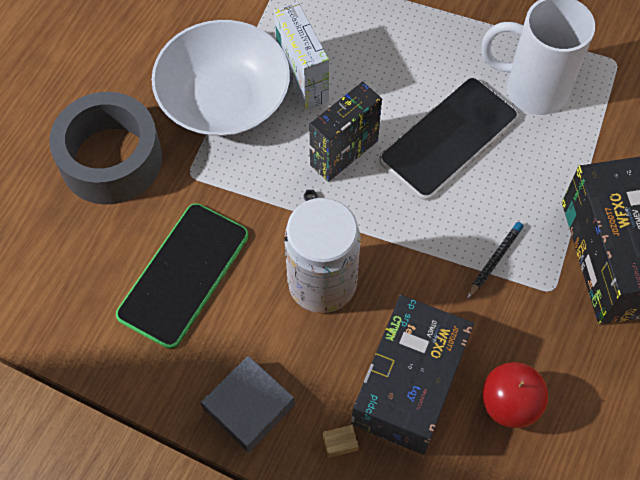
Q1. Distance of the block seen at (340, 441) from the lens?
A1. 36.2 in

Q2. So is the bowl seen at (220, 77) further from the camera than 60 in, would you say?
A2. no

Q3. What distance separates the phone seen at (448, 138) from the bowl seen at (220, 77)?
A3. 10.2 in

